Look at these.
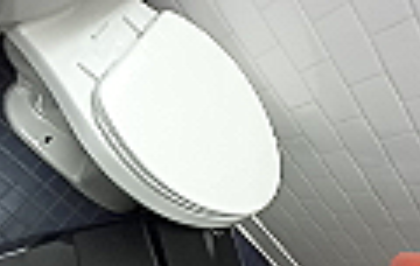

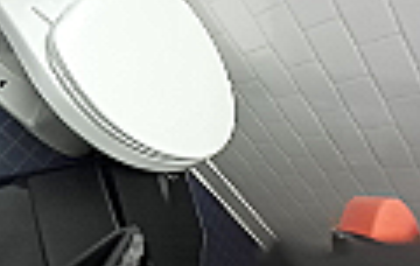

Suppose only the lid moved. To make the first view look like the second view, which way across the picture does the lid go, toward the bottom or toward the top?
toward the top
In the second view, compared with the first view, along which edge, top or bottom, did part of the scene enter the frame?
bottom
